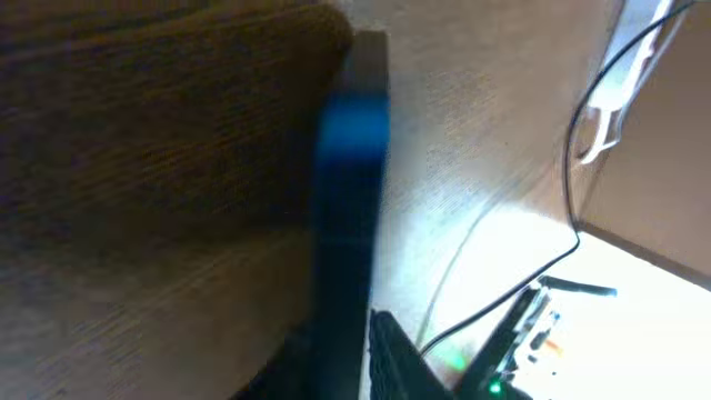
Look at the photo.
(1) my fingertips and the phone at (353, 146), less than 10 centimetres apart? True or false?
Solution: true
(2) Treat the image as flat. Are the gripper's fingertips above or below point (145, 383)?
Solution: above
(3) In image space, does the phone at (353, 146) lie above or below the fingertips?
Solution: above
